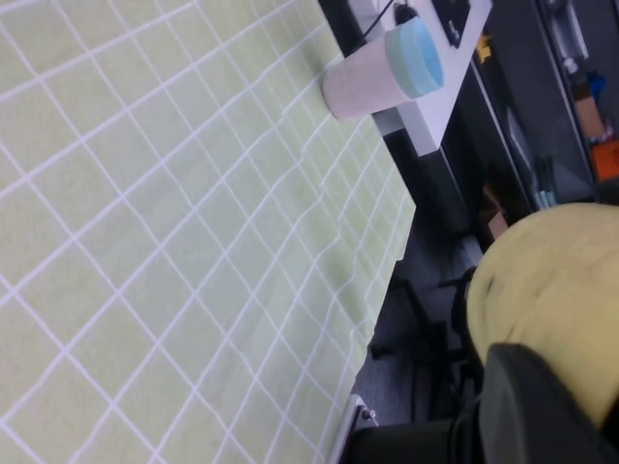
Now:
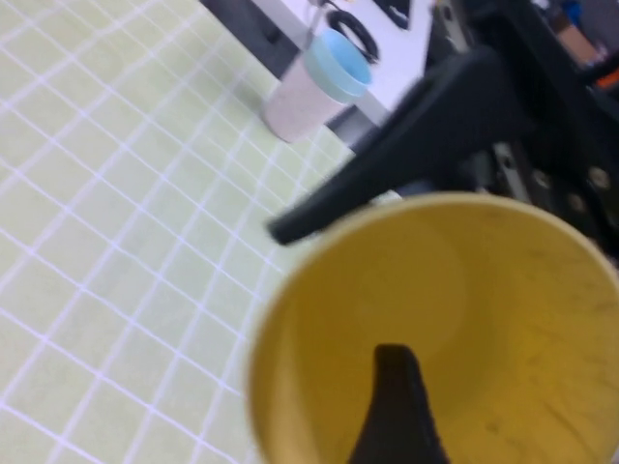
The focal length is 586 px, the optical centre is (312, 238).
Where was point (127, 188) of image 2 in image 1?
[186, 108]
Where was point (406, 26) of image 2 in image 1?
[457, 44]
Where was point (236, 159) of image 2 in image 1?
[289, 117]
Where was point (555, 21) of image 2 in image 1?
[577, 89]
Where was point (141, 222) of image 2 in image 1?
[191, 149]
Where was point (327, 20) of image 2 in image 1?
[394, 13]
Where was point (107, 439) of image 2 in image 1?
[111, 361]
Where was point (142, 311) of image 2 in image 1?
[172, 240]
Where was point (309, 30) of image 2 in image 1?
[379, 16]
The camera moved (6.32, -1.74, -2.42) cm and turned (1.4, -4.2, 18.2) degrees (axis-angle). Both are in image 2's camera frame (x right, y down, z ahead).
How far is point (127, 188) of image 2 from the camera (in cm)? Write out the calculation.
In image 1: (186, 108)
Lens distortion: small
Corrected for the turn = (186, 108) rotated by (-1.4, 4.2, -18.2) degrees = (199, 163)
Shift in x = 199 - 127 = 72 px
Pixels from centre = 199 - 312 = -113 px
Depth = (focal length · move right - pixels from centre · move ahead) / shift = (586 · 6.32 - (-113) · (-2.42)) / 72 = (3703.52 - 273.46) / 72 = 3430.06 / 72 = 47.6 cm
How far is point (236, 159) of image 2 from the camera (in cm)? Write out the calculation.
In image 1: (289, 117)
Lens distortion: small
Corrected for the turn = (289, 117) rotated by (-1.4, 4.2, -18.2) degrees = (297, 138)
Shift in x = 297 - 236 = 61 px
Pixels from centre = 297 - 312 = -15 px
Depth = (focal length · move right - pixels from centre · move ahead) / shift = (586 · 6.32 - (-15) · (-2.42)) / 61 = (3703.52 - 36.3) / 61 = 3667.22 / 61 = 60.1 cm
